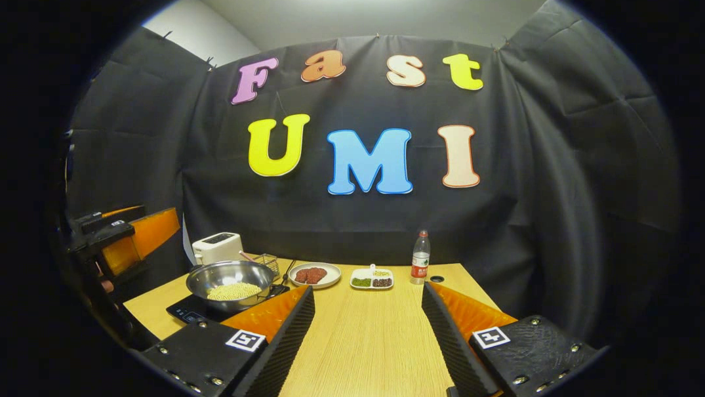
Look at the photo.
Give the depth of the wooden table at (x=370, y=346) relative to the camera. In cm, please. 38.4 centimeters
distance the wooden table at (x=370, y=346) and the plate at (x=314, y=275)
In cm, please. 43.0 centimeters
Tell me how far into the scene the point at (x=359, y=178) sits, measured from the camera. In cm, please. 90.4 centimeters
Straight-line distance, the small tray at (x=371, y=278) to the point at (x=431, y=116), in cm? 84.2 centimeters
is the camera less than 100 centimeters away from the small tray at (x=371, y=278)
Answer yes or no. yes
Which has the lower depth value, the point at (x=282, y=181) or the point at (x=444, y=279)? the point at (x=444, y=279)
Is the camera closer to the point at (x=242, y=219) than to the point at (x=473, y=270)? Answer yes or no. no
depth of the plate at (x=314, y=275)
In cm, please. 76.6 centimeters
